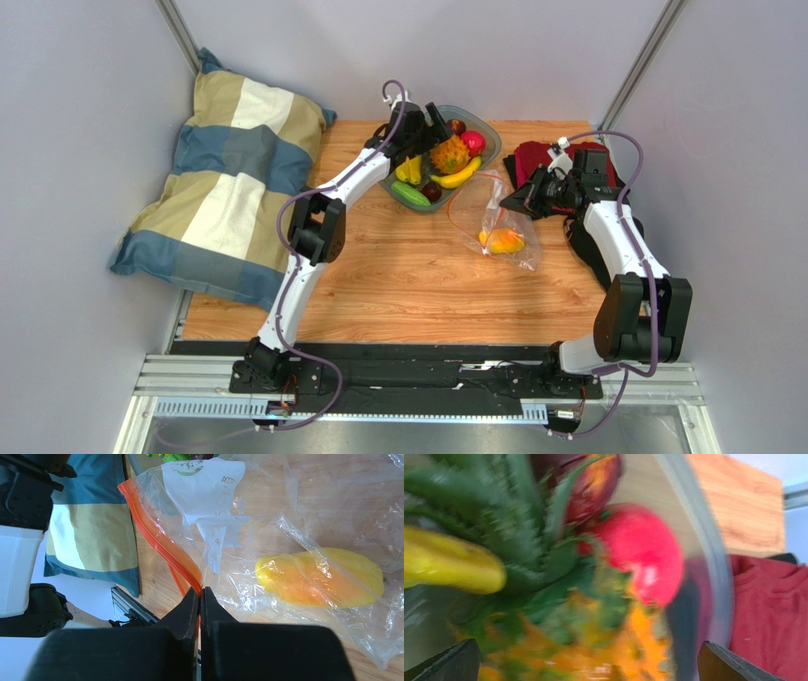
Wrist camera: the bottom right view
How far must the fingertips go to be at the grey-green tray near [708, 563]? Roughly 26.3cm.
